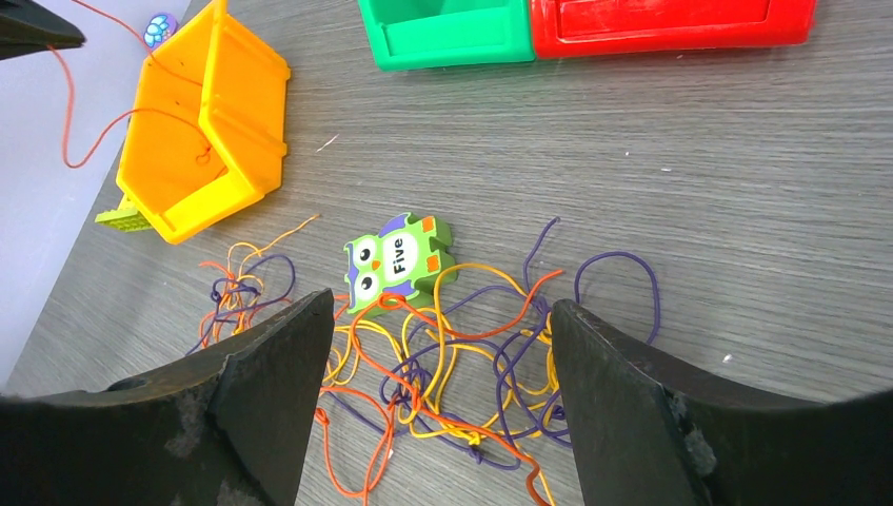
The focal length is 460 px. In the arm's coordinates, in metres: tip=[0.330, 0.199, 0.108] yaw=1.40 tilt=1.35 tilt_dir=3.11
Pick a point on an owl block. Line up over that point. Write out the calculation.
Owl block: at (398, 258)
Going straight down, the gripper lands at: (542, 356)
Offset right in the picture ≈ -0.074 m
Offset up in the picture ≈ 0.061 m
Picture right, in the arm's axes = (cos(yaw), sin(yaw)) = (cos(1.40), sin(1.40)) = (0.170, 0.985)
Picture up, in the arm's axes = (-sin(yaw), cos(yaw)) = (-0.985, 0.170)
Move = offset right · picture right + offset up · picture up = -0.074 · (0.170, 0.985) + 0.061 · (-0.985, 0.170) = (-0.073, -0.063) m
New position = tip + move = (0.330, 0.199) + (-0.073, -0.063) = (0.257, 0.136) m
Distance to move = √((-0.073)² + (-0.063)²) = 0.096 m
Lined up before moving (within 0.02 m)? 0.096 ≥ 0.02, so no
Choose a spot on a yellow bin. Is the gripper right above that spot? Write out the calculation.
Yellow bin: at (191, 199)
Going straight down, the gripper lands at: (542, 356)
Offset right in the picture ≈ -0.268 m
Offset up in the picture ≈ 0.146 m
Picture right, in the arm's axes = (cos(yaw), sin(yaw)) = (cos(1.40), sin(1.40)) = (0.170, 0.985)
Picture up, in the arm's axes = (-sin(yaw), cos(yaw)) = (-0.985, 0.170)
Move = offset right · picture right + offset up · picture up = -0.268 · (0.170, 0.985) + 0.146 · (-0.985, 0.170) = (-0.189, -0.239) m
New position = tip + move = (0.330, 0.199) + (-0.189, -0.239) = (0.141, -0.040) m
Distance to move = √((-0.189)² + (-0.239)²) = 0.305 m
Lined up (within 0.02 m)? 0.305 ≥ 0.02, so no
